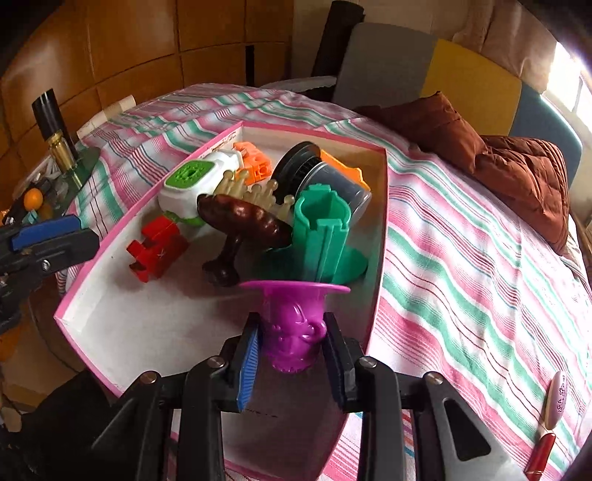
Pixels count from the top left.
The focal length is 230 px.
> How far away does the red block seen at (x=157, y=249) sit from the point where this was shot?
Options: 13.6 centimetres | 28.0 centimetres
13.6 centimetres
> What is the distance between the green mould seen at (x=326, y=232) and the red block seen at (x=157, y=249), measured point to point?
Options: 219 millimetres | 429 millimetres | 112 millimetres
112 millimetres
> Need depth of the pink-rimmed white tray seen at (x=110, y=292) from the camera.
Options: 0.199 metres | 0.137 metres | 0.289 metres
0.137 metres
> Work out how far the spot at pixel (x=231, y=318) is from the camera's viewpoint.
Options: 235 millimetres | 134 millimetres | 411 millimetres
134 millimetres
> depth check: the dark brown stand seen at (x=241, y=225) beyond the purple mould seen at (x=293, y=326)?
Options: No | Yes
Yes
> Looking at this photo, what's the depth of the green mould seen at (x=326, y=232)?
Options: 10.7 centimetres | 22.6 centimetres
10.7 centimetres
